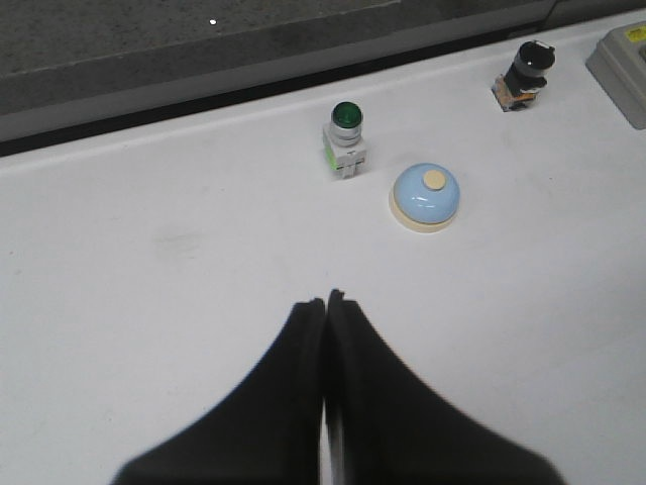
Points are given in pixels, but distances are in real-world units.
The vector from point (417, 156) to point (335, 211) has a length of 4.1 inches.
Point (420, 257) lies at roughly 17.3 inches from the camera.
The distance from the camera to point (1, 392) comes out to 14.2 inches.
Comparing point (253, 377) with point (417, 156), the nearer to the camera is point (253, 377).
